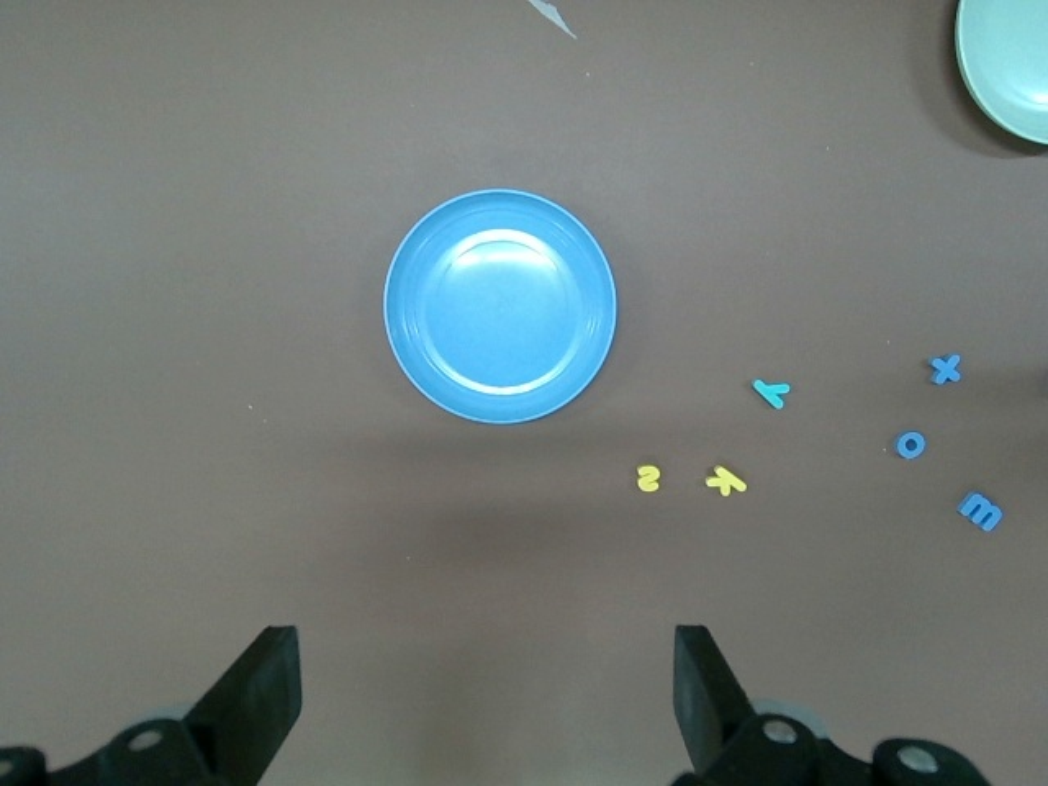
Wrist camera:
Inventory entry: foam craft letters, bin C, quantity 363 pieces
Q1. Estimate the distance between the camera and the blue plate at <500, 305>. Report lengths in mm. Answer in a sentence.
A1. From where the picture was taken, the blue plate at <500, 305> is about 556 millimetres away.

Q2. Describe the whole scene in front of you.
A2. A plain grey-brown surface holds a round blue plate near the middle, with part of a pale turquoise dish in the top right corner. Several small blue, teal and yellow letter-shaped pieces are scattered to the right. Two dark gripper fingers reach in from the bottom edge.

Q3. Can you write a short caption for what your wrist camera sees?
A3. A robot gripper faces a tabletop with tableware and scattered toy letters.

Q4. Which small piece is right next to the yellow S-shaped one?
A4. The other yellow piece, which looks like a letter Y, is next to it.

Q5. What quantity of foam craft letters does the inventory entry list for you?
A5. 363 pieces

